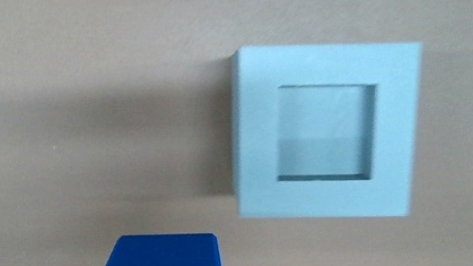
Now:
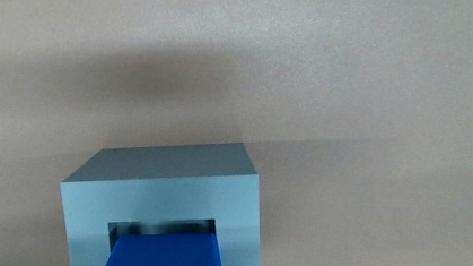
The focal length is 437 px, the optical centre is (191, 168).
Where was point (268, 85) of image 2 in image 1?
out of view
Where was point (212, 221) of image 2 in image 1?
[370, 92]
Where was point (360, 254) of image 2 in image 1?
[467, 164]
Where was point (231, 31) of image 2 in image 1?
out of view
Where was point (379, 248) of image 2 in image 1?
out of view
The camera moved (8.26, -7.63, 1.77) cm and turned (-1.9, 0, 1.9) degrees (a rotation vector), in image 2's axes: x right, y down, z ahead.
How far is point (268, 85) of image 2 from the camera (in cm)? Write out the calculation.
In image 1: out of view, so can't triangulate
Estimated depth ≈ 26.5 cm
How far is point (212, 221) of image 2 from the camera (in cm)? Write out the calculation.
In image 1: (370, 92)
Lens distortion: small
With the camera's turn undone = (370, 92) rotated by (1.9, 0, -1.9) degrees = (368, 71)
Shift in x = 368 - 212 = 156 px
Pixels from centre = 368 - 191 = 177 px
Depth = (focal length * move right - pixels from centre * move ahead) / shift = (437 * 8.26 - 177 * 1.77) / 156 = (3609.62 - 313.29) / 156 = 3296.33 / 156 = 21.1 cm
